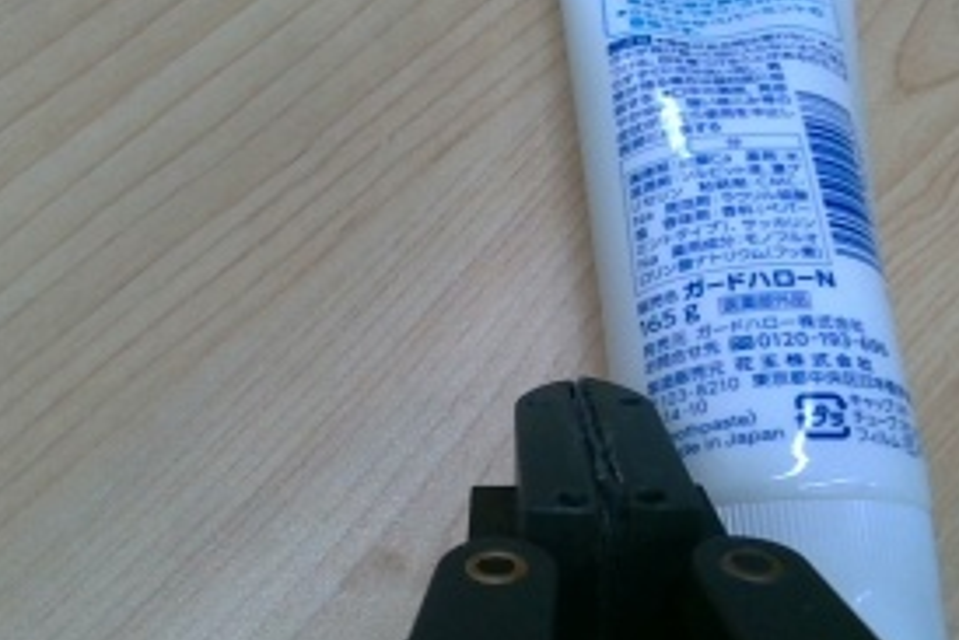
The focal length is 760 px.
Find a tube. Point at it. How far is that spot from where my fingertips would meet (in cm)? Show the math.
Where the fingertips would meet: at (562, 453), depth ≈ 11.4 cm
Tube: at (733, 229), depth ≈ 10.5 cm
Forward = object depth - fingertip depth = 10.5 - 11.4 = -0.9 cm
Right of the fingertips ≈ 2.3 cm
Down from the fingertips ≈ -3.2 cm
Straight-line distance = sqrt(forward^2 + right^2 + down^2) = sqrt((-0.9)^2 + 2.3^2 + (-3.2)^2) = 4.0 cm
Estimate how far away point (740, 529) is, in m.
0.089
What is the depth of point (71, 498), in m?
0.127
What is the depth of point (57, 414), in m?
0.131
